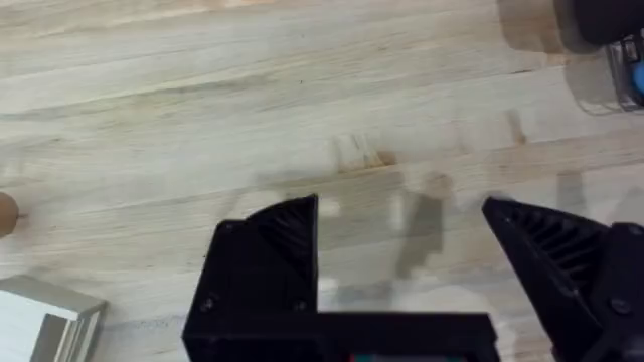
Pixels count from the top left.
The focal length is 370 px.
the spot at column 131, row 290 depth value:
0.446 meters.
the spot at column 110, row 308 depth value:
0.445 meters.
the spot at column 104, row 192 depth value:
0.454 meters.
